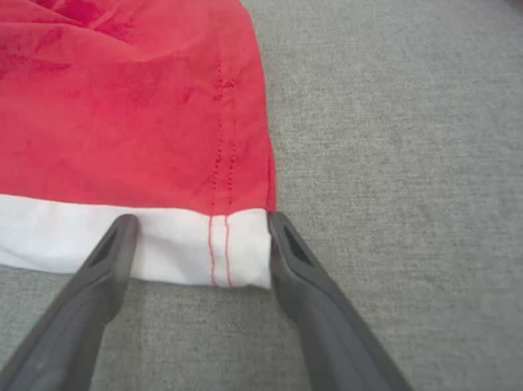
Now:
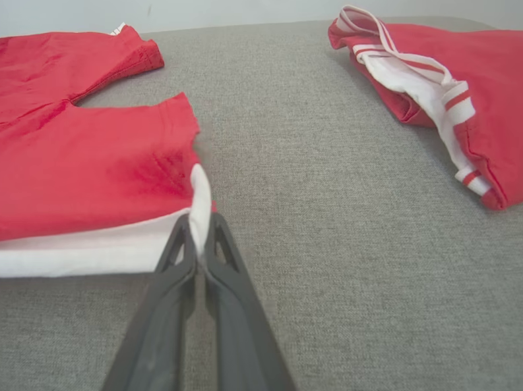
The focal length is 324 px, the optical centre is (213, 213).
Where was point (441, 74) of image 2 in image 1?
out of view
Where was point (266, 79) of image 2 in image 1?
[374, 15]
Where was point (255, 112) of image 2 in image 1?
[372, 74]
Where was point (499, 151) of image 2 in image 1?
out of view
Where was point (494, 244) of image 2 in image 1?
out of view
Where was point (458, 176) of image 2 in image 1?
out of view
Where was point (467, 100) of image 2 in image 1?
out of view
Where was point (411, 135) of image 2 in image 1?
out of view
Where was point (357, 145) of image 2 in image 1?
out of view
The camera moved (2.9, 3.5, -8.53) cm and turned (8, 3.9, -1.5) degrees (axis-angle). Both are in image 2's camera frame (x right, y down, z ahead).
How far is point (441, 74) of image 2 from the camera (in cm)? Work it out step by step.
Match in image 1: out of view, so can't triangulate
Estimated depth: about 19.6 cm
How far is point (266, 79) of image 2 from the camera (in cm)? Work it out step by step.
Match in image 1: (374, 15)
Lens distortion: small
With the camera's turn undone = (374, 15) rotated by (-8, -3.9, 1.5) degrees = (342, 81)
Parallax in x = 342 - 266 = 76 px
Pixels from centre = 342 - 213 = 129 px
Depth = (focal length * move right - pixels from centre * move ahead) / parallax = (324 * 2.9 - 129 * (-8.53)) / 76 = (939.6 - (-1100.37)) / 76 = 2039.97 / 76 = 26.8 cm
